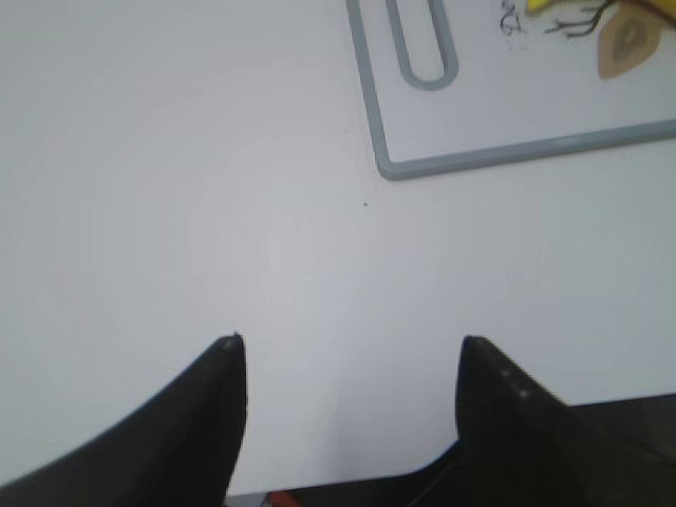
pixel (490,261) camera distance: 320 millimetres
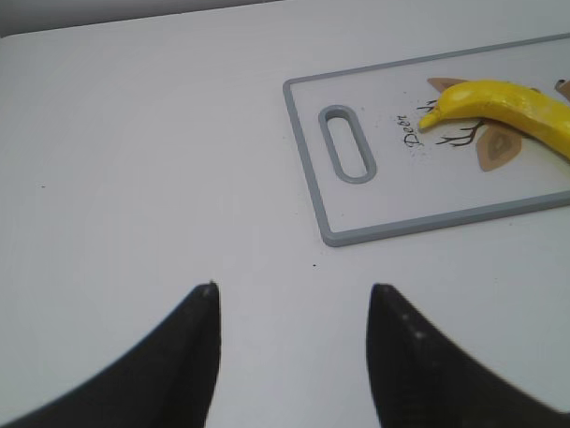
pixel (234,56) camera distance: 560 millimetres
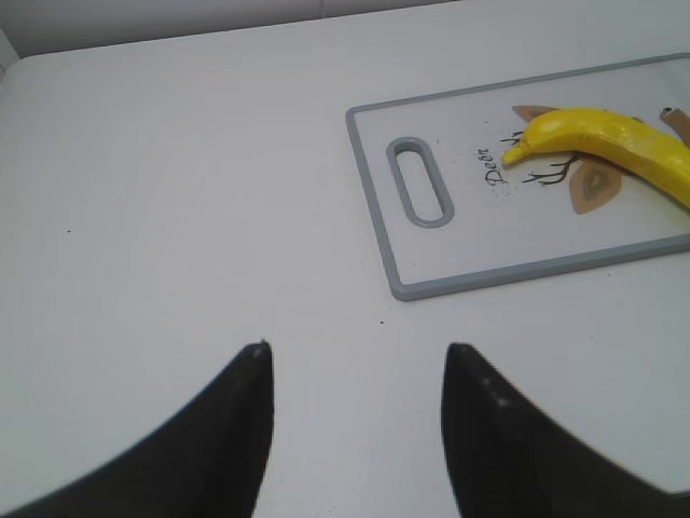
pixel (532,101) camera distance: 508 millimetres
